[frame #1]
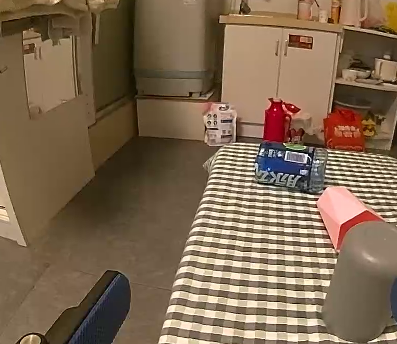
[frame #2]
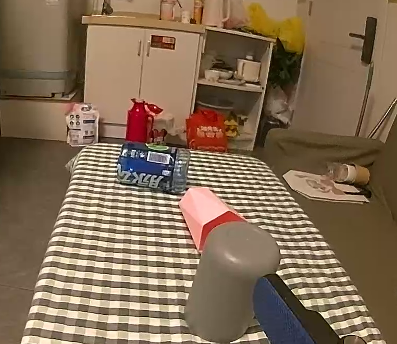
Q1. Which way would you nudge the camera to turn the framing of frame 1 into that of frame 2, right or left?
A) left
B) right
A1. B)

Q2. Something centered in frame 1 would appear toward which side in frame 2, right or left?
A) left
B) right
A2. A)

